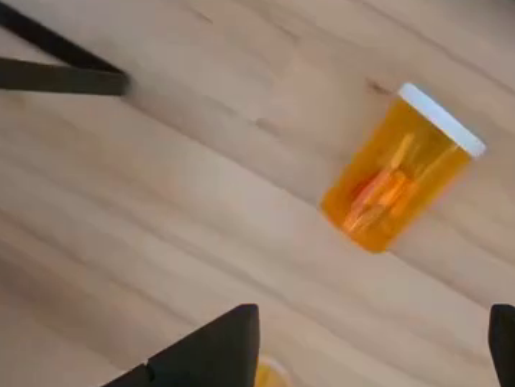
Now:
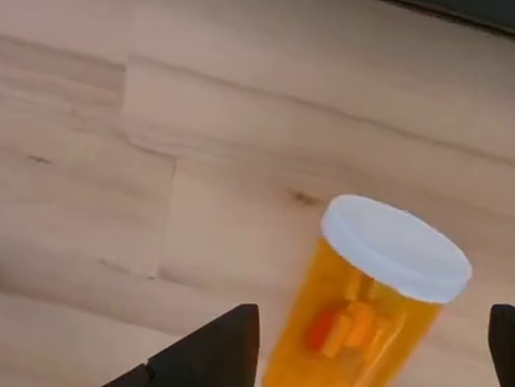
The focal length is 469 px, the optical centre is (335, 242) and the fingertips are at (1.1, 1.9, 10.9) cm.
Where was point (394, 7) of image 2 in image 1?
out of view
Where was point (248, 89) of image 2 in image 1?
[362, 2]
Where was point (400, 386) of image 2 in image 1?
[404, 246]
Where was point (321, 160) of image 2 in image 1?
[397, 63]
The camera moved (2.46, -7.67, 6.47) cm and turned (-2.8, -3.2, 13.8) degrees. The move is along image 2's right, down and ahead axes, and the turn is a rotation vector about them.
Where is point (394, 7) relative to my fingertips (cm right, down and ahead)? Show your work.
Same point in image 1: out of view, so can't triangulate
Depth by eye ≈ 14.2 cm
Right of the camera = (x - centre x) × depth / focal length = (394 - 335) × 14.2 / 469 = 1.8 cm
Down from the camera = (y - centre y) × depth / focal length = (7 - 242) × 14.2 / 469 = -7.1 cm
From the fingertips = (right, down, depth) - fingertips = (1.8, -7.1, 14.2) - (1.1, 1.9, 10.9) = (0.7, -9.0, 3.3) cm
Between the fingers? no
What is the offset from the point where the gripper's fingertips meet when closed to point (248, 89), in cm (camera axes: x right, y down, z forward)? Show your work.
Same point in image 1: (362, 2)
Lens distortion: small
With the camera's turn undone = (362, 2) rotated by (2.8, 3.2, -13.8) degrees = (327, -31)
Parallax in y = -31 - 89 = -120 px
Pixels from centre = -31 - 242 = -273 px
Depth = (focal length × move down - pixels from centre × move ahead) / parallax = (469 × (-7.67) - (-273) × 6.47) / (-120) = (-3597.23 - (-1766.31)) / (-120) = -1830.92 / (-120) = 15.3 cm
Right of the camera = (x - centre x) × depth / focal length = (248 - 335) × 15.3 / 469 = -2.8 cm
Down from the camera = (y - centre y) × depth / focal length = (89 - 242) × 15.3 / 469 = -5.0 cm
From the fingertips = (right, down, depth) - fingertips = (-2.8, -5.0, 15.3) - (1.1, 1.9, 10.9) = (-3.9, -6.9, 4.4) cm
Between the fingers? no
